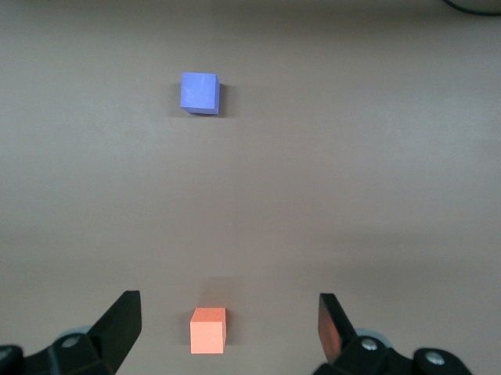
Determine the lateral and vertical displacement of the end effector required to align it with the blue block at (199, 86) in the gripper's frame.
Needs 0.078 m to the left and 0.195 m up to point at the blue block at (199, 86).

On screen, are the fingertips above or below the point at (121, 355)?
In the picture, the fingertips are above the point at (121, 355).

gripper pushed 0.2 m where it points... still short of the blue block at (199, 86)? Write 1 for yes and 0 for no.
1

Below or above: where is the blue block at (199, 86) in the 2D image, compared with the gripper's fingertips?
The blue block at (199, 86) appears above the gripper's fingertips in the 2D image.

